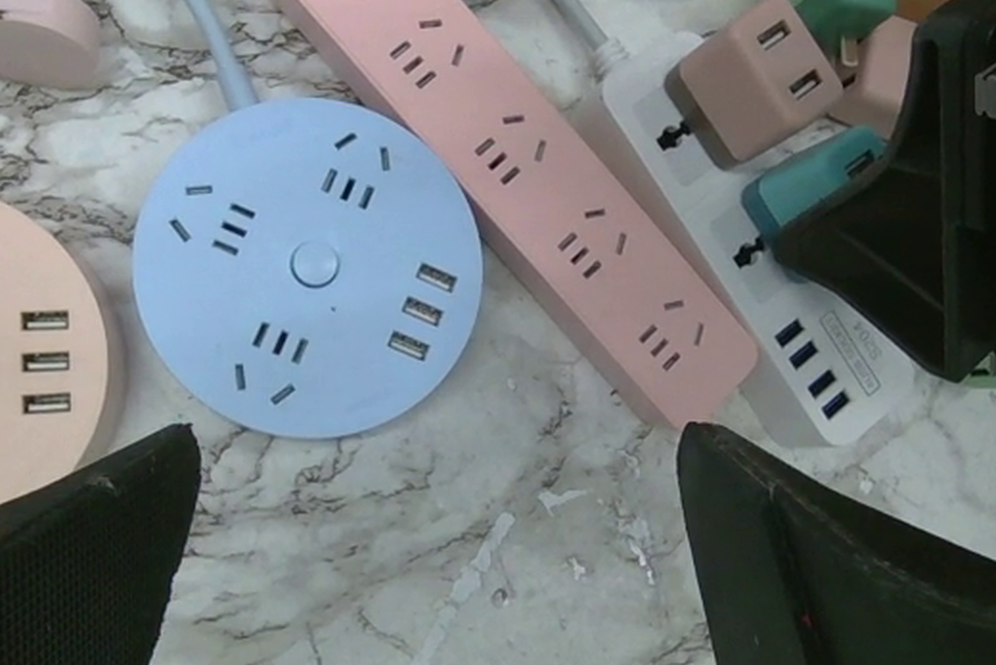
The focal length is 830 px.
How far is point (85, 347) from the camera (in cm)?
24.0
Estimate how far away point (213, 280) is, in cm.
25.1
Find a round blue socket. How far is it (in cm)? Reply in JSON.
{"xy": [305, 236], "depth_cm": 25.9}
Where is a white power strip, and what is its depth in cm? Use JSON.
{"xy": [834, 376], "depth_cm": 29.8}
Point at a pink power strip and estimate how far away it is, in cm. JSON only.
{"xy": [401, 39], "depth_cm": 27.3}
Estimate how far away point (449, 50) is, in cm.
27.7
